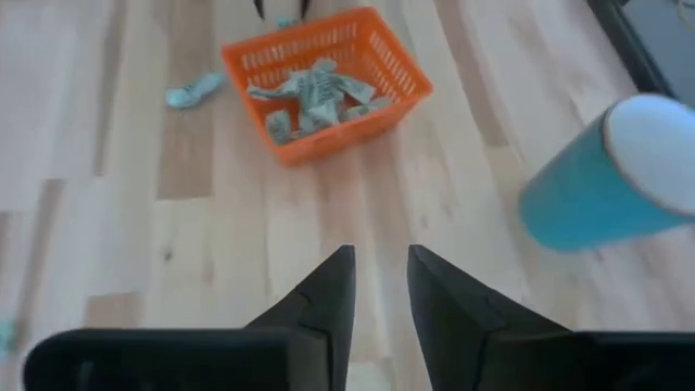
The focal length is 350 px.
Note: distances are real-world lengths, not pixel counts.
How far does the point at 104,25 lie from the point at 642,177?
1.579 feet

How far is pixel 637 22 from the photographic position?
45.0 cm

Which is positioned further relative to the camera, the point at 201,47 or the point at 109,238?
the point at 201,47

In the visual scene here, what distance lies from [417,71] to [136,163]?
25.6cm

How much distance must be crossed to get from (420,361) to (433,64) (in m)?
0.303

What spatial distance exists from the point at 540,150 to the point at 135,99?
40.2cm

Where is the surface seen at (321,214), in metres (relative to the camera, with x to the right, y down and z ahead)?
(-0.024, 0.014, 0.306)

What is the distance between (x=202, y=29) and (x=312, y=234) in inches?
9.94

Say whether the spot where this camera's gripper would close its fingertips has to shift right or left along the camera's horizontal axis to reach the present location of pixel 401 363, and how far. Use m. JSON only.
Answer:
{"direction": "right", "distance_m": 0.028}

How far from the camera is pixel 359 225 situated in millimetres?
306

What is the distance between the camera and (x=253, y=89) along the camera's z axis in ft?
1.037

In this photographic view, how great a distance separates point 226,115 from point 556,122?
345 mm

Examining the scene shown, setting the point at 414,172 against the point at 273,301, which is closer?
the point at 273,301

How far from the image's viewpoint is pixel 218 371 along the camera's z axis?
3.7 centimetres

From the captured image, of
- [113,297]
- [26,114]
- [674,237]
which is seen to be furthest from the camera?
[674,237]

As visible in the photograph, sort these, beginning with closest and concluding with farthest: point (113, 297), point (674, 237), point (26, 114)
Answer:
point (113, 297)
point (26, 114)
point (674, 237)

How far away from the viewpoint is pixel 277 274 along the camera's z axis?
11.05 inches

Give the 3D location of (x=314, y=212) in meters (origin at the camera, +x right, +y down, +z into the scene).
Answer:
(-0.030, 0.012, 0.305)

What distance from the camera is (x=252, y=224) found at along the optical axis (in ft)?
0.966

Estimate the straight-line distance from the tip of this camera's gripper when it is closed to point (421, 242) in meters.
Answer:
0.206

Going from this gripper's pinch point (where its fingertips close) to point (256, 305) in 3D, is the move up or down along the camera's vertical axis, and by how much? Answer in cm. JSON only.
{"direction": "down", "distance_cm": 6.4}

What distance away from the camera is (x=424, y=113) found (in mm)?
364

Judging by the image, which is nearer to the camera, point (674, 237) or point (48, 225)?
point (48, 225)

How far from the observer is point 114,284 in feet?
0.860

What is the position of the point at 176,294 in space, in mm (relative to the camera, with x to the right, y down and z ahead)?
(-131, 73, 265)

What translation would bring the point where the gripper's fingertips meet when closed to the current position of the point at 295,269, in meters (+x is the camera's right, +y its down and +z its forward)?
(-0.054, 0.039, 0.175)

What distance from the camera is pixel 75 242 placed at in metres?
0.270
